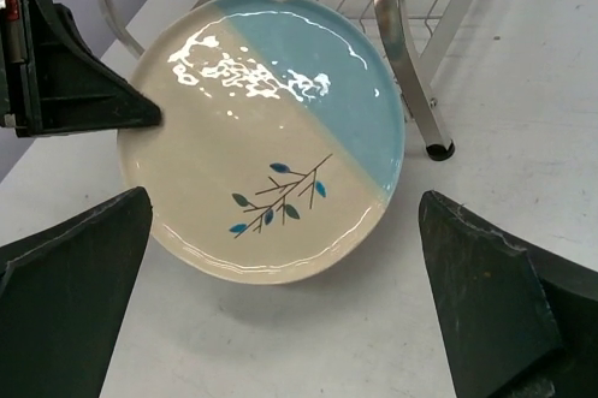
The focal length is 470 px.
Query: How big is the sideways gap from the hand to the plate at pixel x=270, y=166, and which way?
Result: 1.8 centimetres left
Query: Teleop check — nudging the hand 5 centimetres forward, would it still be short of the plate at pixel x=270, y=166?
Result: yes
